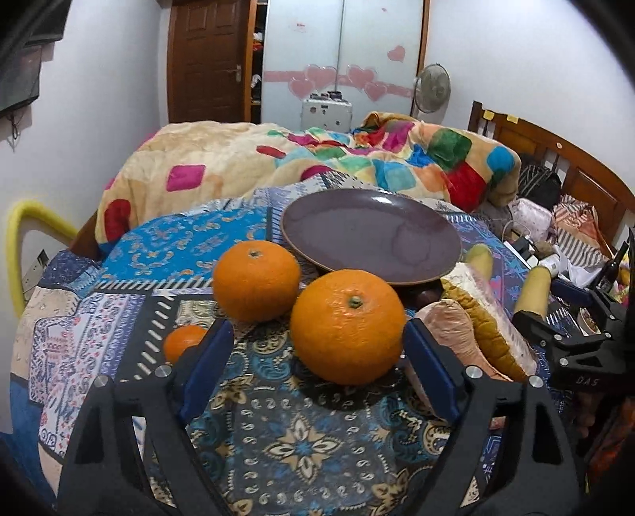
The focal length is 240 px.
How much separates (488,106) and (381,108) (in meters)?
0.980

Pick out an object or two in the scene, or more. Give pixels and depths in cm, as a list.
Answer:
- purple plate (371, 234): 25.9 cm
- patterned cloth (254, 429): 10.3 cm

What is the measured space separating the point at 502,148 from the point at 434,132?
242mm

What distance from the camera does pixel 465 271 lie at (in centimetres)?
13.6

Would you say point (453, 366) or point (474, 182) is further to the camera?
point (474, 182)

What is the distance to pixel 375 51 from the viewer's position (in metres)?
1.479

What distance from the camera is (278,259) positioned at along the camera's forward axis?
0.159 metres

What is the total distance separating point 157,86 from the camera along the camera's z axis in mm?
1635

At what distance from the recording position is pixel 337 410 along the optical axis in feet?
0.381

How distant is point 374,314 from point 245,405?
8.8 cm

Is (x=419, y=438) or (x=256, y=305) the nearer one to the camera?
(x=419, y=438)

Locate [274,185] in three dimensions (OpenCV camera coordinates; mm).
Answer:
(-85, -135, 448)

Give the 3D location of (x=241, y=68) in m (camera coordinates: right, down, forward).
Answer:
(-0.754, -1.848, 1.795)

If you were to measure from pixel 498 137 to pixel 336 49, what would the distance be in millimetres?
1401

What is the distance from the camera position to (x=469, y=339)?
107mm

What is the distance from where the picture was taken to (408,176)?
0.575 m

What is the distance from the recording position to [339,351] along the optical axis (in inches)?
4.10

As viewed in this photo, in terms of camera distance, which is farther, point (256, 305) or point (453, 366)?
point (256, 305)
